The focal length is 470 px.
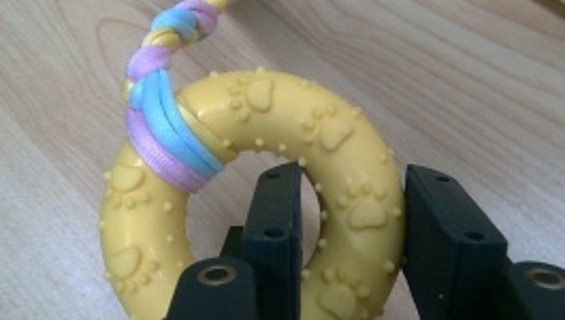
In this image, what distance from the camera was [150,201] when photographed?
0.095 m

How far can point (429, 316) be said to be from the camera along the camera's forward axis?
0.080 m

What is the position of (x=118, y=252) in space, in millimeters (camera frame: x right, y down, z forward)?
(-32, 18, 93)

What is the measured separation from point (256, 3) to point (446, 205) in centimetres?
12.1

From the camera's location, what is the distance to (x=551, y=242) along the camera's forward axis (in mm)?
131

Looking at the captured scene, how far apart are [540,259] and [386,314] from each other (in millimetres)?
48

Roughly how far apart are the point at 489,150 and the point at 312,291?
0.277ft

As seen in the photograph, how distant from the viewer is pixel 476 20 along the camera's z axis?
6.30 inches

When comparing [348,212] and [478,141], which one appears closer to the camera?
[348,212]

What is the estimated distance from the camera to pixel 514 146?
14.3 centimetres

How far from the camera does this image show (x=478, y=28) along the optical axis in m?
0.159

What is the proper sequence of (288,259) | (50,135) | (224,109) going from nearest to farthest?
(288,259) → (224,109) → (50,135)

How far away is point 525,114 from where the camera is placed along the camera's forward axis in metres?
0.146

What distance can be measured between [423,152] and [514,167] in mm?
29

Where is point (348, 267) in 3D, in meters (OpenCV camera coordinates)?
(0.013, 0.021, 0.090)

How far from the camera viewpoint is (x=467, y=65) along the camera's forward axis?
0.155 metres

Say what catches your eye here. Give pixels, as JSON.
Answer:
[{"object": "yellow rubber ring", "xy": [184, 210]}, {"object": "pastel braided rope", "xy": [184, 37]}]

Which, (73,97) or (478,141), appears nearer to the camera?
(478,141)
